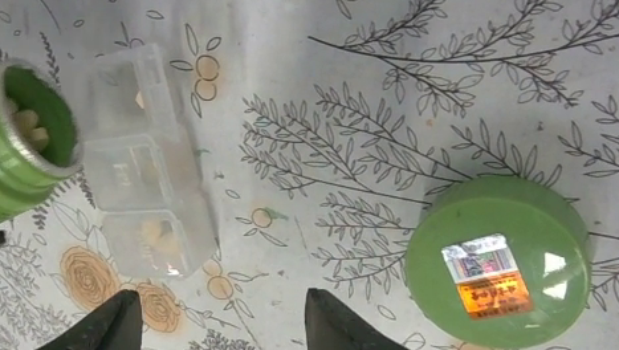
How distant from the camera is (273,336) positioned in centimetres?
23.6

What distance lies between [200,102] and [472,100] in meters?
0.09

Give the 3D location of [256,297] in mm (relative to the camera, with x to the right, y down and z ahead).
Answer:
(-22, 50, 233)

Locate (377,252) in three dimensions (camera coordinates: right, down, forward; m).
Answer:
(0.023, 0.027, 0.204)

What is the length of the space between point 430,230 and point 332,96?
0.05 meters

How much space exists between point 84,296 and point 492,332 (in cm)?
20.0

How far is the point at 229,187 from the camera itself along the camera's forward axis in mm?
220

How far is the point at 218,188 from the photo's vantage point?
0.22 m

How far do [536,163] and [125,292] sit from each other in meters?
0.12

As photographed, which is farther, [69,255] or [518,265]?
[69,255]

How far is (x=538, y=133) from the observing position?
172 mm

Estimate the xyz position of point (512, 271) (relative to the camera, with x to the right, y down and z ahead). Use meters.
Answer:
(0.056, 0.027, 0.168)

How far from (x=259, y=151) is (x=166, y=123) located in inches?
1.61

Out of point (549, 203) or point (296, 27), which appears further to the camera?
point (296, 27)

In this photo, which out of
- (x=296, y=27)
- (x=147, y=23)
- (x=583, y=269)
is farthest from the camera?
(x=147, y=23)

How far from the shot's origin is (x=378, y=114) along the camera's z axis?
18.8 centimetres

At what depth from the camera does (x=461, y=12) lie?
6.68 inches

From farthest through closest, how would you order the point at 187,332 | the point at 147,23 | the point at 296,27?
the point at 187,332 > the point at 147,23 > the point at 296,27

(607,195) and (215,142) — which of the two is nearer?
(607,195)

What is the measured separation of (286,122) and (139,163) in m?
0.07

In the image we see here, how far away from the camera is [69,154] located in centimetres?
18.1

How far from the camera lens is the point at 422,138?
18.5 centimetres

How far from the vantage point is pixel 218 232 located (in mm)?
230
